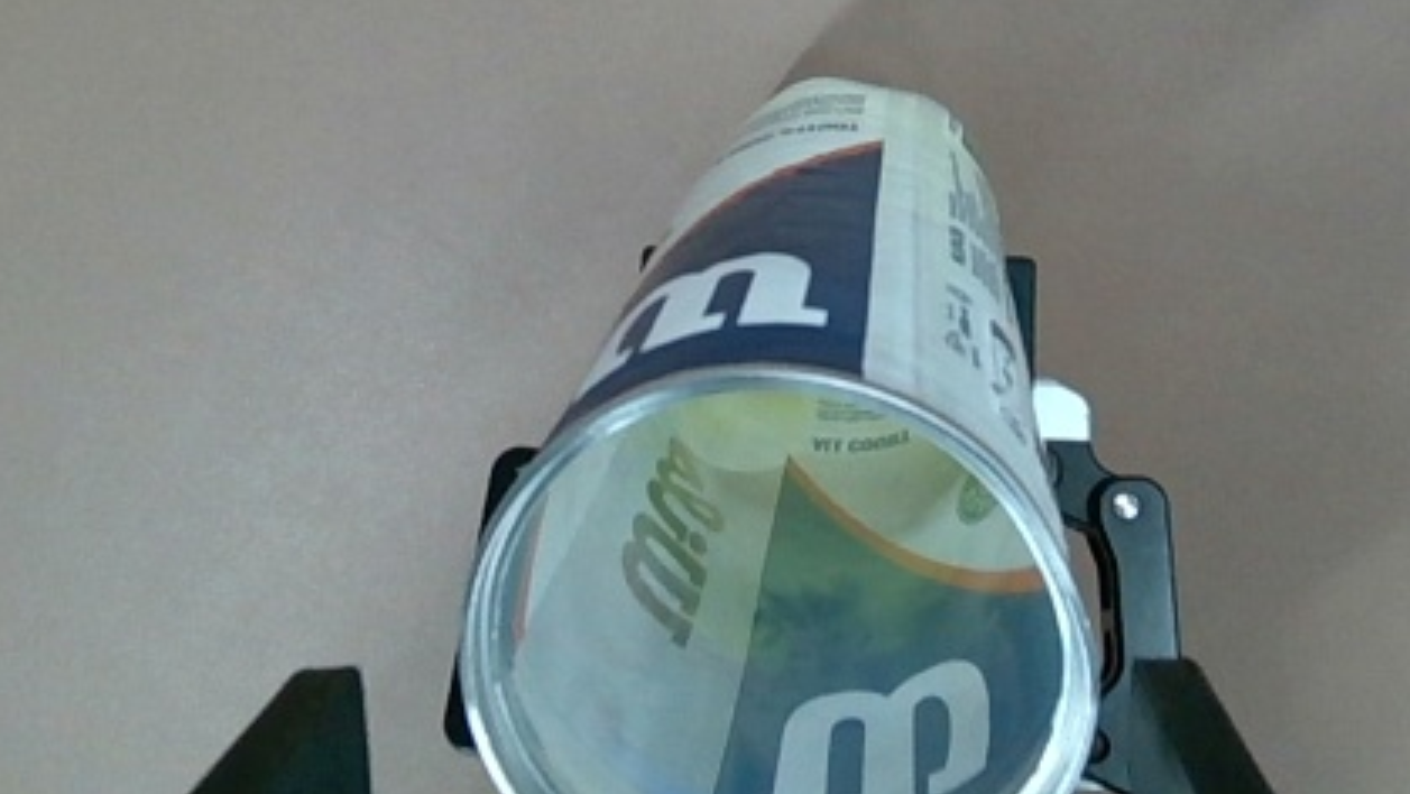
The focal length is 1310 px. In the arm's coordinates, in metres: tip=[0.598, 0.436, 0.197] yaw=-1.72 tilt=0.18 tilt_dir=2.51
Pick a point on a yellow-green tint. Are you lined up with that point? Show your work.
Yellow-green tint: pixel (711, 513)
Spot straight below the gripper: (750, 687)
Error right in the image ~ -0.007 m
Error up in the image ~ 0.014 m
Image right, in the arm's axes = (cos(yaw), sin(yaw)) = (cos(-1.72), sin(-1.72)) = (-0.149, -0.989)
Image up, in the arm's axes = (-sin(yaw), cos(yaw)) = (0.989, -0.149)
Move = error right * image right + error up * image up = -0.007 * (-0.149, -0.989) + 0.014 * (0.989, -0.149) = (0.015, 0.005) m
Goal = tip + move = (0.598, 0.436) + (0.015, 0.005) = (0.613, 0.441) m
Length of the move = sqrt(0.015**2 + 0.005**2) = 0.016 m
Lined up (within 0.02 m)? 0.016 < 0.02, so yes
